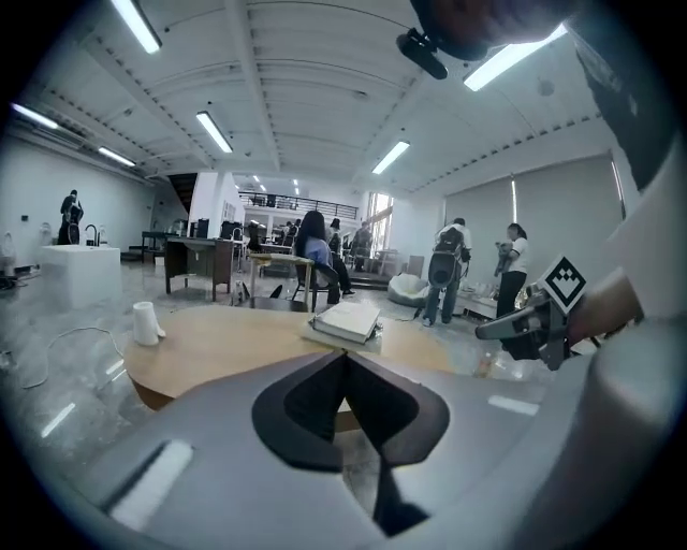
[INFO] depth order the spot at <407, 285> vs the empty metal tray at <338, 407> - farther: Empty metal tray not visible.
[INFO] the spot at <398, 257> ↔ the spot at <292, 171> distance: 3.94 m.
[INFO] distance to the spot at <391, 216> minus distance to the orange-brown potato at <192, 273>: No orange-brown potato visible.
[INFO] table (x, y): <216, 349>
